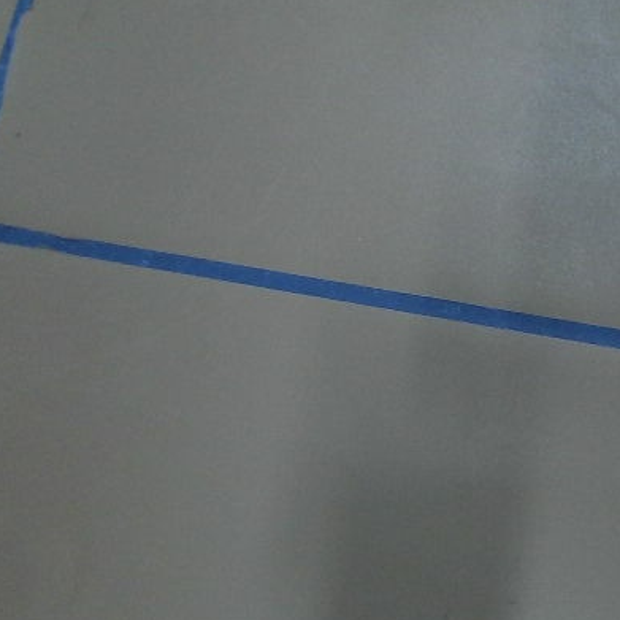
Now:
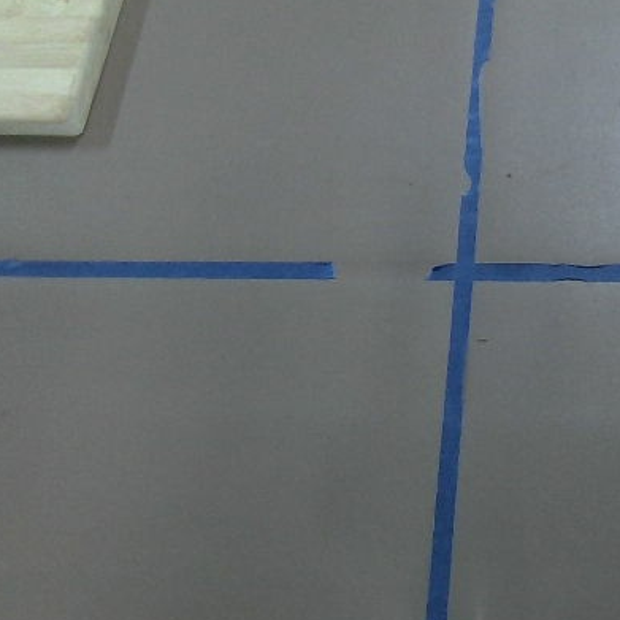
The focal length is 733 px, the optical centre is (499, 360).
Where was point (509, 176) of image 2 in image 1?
[19, 137]
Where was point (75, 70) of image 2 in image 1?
out of view
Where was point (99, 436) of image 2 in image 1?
out of view
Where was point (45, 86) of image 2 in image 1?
out of view
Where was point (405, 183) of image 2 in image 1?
out of view
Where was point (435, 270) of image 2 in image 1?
out of view
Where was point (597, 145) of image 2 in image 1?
[105, 117]
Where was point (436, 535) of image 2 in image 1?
out of view
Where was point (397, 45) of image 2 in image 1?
out of view
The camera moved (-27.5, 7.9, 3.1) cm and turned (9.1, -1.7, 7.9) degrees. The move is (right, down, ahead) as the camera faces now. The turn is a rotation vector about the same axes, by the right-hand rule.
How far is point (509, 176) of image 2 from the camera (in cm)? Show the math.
In image 1: (19, 137)
Lens distortion: small
With the camera's turn undone = (19, 137) rotated by (-9.1, 1.7, -7.9) degrees = (45, 324)
Parallax in x = 45 - 509 = -464 px
Pixels from centre = 45 - 499 = -454 px
Depth = (focal length * move right - pixels from centre * move ahead) / parallax = (733 * (-27.5) - (-454) * 3.1) / (-464) = (-20157.5 - (-1407.4)) / (-464) = -18750.1 / (-464) = 40.4 cm
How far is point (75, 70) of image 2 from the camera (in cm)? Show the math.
In image 1: out of view, so can't triangulate
Estimated depth ~ 43.1 cm
